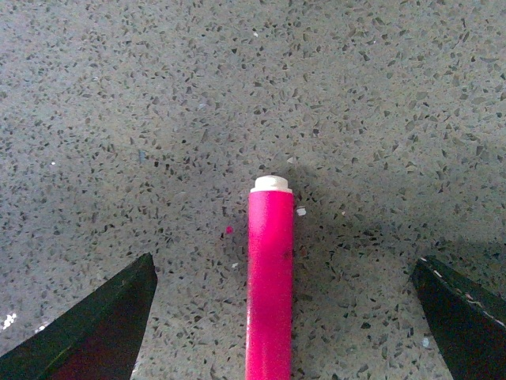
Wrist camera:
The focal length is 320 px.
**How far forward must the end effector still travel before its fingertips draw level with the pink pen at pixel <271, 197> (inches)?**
0.5 inches.

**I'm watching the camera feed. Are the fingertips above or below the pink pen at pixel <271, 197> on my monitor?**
Below.

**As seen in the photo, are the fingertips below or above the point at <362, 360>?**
Above.

